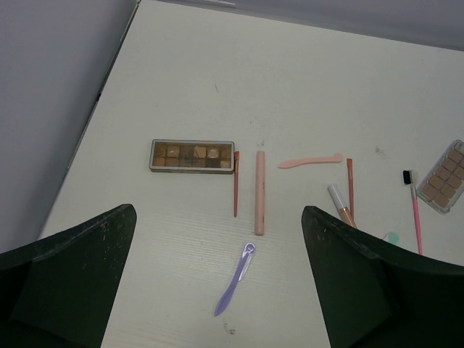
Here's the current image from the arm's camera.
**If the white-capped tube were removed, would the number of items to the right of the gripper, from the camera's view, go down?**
Yes

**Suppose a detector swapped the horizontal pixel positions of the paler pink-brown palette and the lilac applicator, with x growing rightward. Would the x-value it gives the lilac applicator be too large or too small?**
Too large

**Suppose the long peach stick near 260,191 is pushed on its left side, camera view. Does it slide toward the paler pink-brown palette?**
Yes

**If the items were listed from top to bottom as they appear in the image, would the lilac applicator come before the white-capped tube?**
No

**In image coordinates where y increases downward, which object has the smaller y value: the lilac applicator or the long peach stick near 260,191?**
The long peach stick

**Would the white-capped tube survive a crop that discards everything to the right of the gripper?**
No

